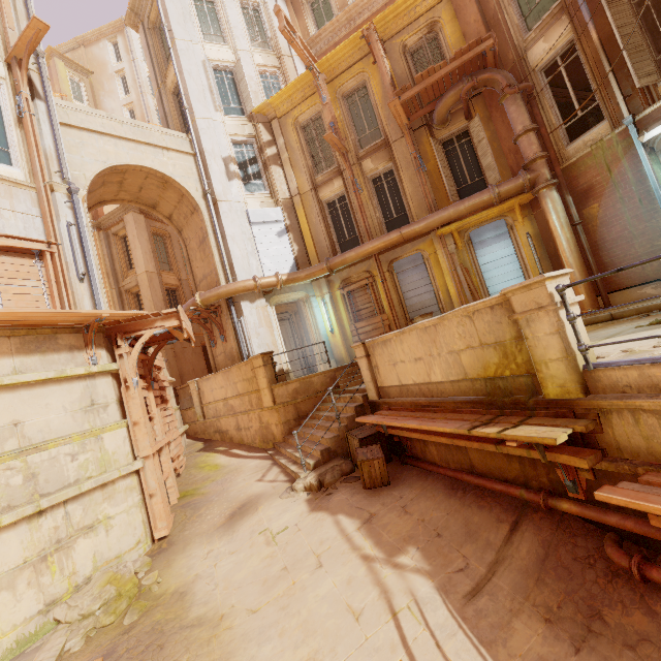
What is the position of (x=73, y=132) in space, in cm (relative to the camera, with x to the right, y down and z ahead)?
(-873, -673, 1124)

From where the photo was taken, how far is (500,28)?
1087cm

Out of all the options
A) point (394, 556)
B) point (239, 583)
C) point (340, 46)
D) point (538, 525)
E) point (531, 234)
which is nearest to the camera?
point (538, 525)

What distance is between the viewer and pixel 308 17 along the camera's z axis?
17.0 meters

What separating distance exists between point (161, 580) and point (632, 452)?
7376 millimetres

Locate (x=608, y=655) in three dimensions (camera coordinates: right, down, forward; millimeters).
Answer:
(2574, 3004, 3057)

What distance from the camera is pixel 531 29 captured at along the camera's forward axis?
10469 mm

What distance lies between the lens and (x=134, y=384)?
750 centimetres

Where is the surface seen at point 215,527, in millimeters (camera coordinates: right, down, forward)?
(-2485, 4246, 7133)

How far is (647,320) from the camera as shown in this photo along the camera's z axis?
6.34 meters

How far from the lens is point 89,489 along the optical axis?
6.13 meters

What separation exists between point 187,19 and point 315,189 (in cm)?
972

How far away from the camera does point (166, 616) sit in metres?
5.06

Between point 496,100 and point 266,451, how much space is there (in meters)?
14.3

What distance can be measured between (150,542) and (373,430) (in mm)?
5281

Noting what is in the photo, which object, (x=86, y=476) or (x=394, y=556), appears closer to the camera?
(x=394, y=556)

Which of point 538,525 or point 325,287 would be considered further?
point 325,287

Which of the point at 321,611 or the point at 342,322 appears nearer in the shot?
the point at 321,611

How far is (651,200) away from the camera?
8.41 meters

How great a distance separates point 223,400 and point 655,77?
53.0 ft

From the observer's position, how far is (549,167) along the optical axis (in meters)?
10.4

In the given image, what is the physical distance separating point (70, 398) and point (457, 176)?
13726mm

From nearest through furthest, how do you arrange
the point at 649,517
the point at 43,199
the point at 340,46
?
the point at 649,517
the point at 43,199
the point at 340,46
